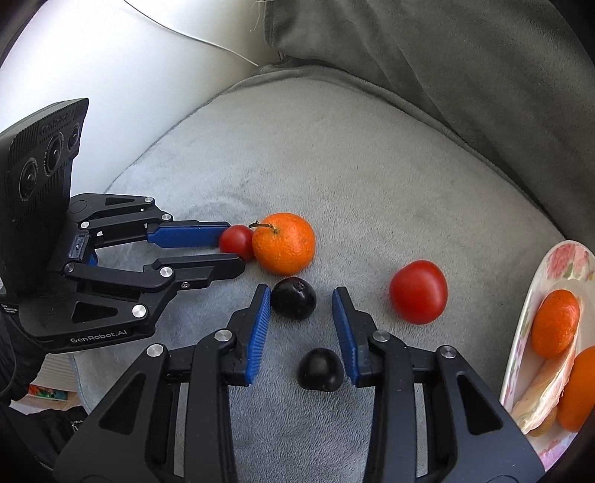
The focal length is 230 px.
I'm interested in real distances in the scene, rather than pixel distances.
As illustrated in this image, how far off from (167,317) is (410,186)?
195 mm

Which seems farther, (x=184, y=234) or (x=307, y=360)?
(x=184, y=234)

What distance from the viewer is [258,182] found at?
174 mm

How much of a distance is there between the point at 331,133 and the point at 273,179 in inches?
2.74

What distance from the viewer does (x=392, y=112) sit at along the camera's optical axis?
193mm

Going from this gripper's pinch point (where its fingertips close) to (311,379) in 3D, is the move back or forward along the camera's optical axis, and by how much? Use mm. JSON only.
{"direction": "back", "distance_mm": 36}

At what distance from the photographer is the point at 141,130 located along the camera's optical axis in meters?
0.232

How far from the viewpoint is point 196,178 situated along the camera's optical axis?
0.627 ft

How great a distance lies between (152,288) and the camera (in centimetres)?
9.3

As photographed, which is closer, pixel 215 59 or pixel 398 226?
pixel 398 226

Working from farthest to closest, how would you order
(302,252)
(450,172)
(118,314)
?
(450,172) > (302,252) > (118,314)

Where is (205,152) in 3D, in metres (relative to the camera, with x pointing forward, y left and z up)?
(0.208, 0.094, 0.083)

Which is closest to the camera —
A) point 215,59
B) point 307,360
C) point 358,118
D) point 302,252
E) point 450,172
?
point 307,360

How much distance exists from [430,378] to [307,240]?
0.298ft

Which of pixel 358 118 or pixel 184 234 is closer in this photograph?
pixel 184 234

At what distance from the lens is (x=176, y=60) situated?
20.1cm

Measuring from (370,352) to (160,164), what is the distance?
0.868ft

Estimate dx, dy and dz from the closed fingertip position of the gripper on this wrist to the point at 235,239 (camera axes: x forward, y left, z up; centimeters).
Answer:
(0.7, 4.0, 3.3)

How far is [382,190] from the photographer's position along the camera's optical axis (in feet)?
0.501

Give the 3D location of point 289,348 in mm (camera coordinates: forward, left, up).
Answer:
(115, 5, -62)

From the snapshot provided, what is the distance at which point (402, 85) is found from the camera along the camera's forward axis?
0.587 feet

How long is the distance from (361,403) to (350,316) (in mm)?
55

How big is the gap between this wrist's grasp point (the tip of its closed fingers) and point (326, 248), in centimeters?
3.4

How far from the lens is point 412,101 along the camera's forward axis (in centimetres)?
18.6

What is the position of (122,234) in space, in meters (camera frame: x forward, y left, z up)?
(0.121, 0.119, 0.000)

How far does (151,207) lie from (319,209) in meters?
0.122

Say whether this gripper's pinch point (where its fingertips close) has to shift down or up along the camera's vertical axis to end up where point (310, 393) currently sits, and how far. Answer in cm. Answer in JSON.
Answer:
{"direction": "down", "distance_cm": 4.8}
